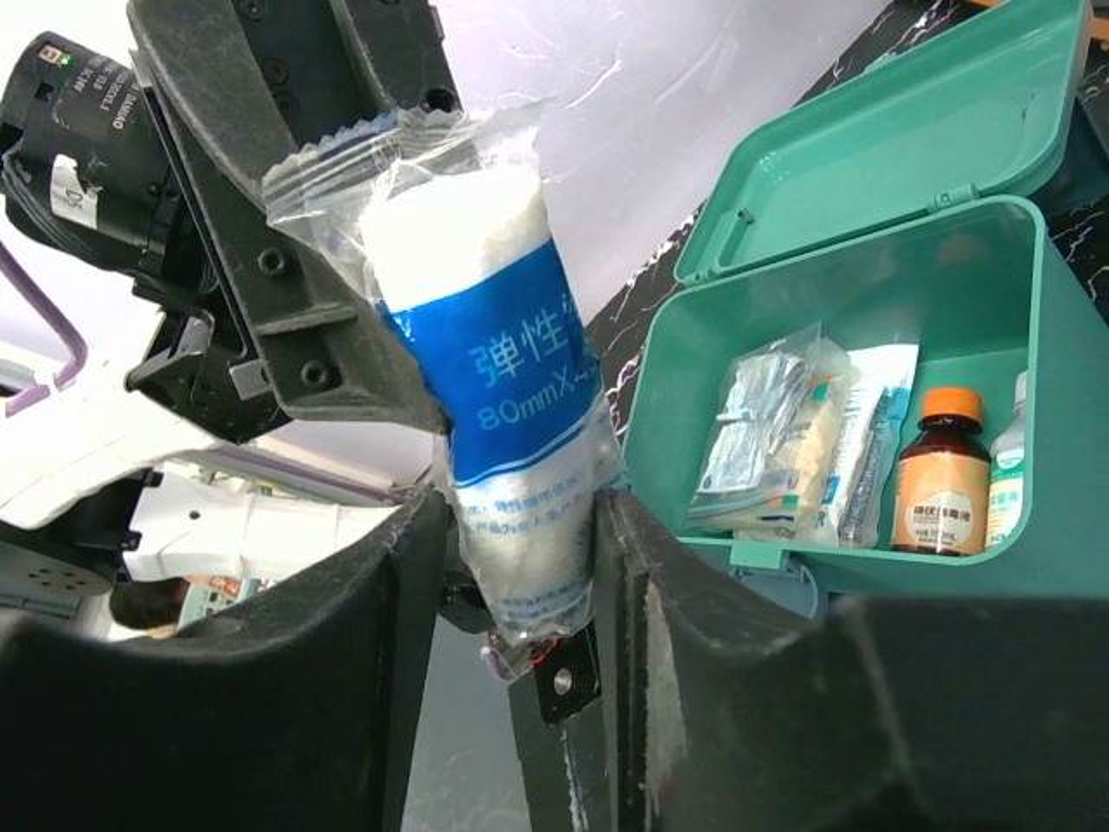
The breadth of the blue label at pixel (506, 359) is about 3 centimeters.
Measured from the camera, the closer of the medicine kit at pixel (875, 217) and the bagged tape roll at pixel (460, 250) is the bagged tape roll.
Between the brown bottle at pixel (941, 510) and the blue label at pixel (506, 359), the lens is nearest to the blue label.
